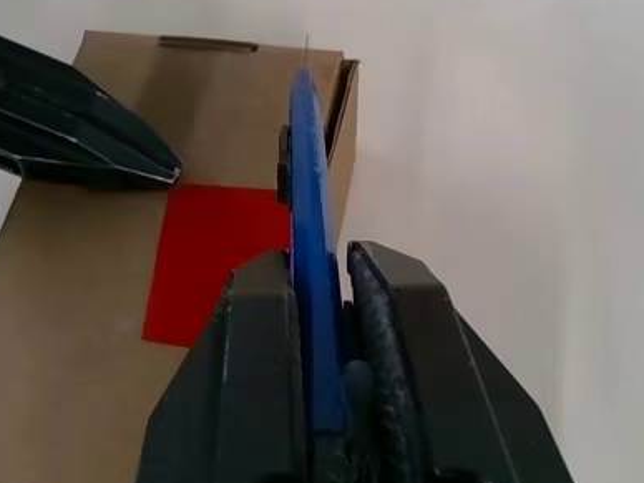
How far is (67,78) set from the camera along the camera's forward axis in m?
0.166

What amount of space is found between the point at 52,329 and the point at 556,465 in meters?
0.139

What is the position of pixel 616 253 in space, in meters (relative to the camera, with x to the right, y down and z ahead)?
(0.099, 0.004, 0.224)

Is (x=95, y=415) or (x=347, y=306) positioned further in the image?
(x=95, y=415)

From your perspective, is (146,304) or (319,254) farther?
(146,304)

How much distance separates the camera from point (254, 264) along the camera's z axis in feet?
0.277

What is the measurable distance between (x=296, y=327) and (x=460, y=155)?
7.38 inches

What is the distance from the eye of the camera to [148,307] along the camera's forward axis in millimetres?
163

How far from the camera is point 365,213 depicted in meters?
0.239

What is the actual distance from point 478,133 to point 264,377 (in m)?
0.203

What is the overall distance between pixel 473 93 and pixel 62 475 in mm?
195

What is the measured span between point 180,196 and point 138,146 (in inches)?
0.68

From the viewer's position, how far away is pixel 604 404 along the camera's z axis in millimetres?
206

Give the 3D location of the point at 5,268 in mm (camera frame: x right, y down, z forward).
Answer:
(-86, 7, 173)

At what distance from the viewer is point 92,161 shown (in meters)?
0.166

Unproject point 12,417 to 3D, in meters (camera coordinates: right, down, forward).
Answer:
(-0.076, 0.043, 0.156)

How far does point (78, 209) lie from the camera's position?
178 mm

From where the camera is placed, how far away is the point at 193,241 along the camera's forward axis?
0.170 m

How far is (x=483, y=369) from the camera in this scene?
68mm

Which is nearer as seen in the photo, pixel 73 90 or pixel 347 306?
pixel 347 306
